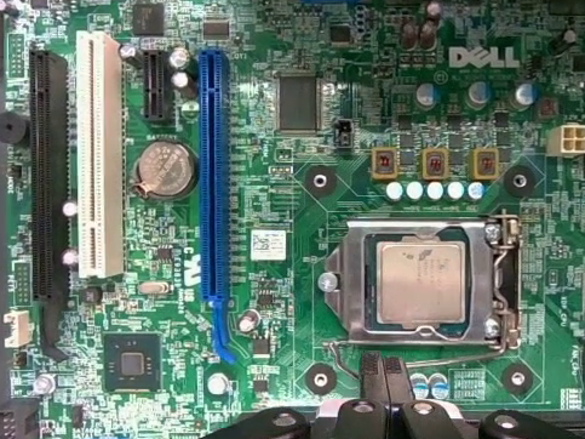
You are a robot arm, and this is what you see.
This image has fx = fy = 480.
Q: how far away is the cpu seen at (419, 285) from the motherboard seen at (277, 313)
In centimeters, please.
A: 5.4
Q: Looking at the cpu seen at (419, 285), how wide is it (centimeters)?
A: 3.2
